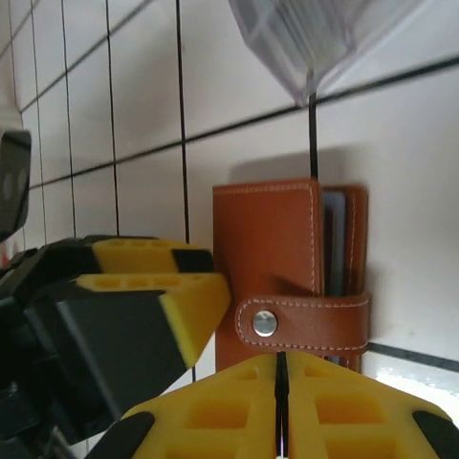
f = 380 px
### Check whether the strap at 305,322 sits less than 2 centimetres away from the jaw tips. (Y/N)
N

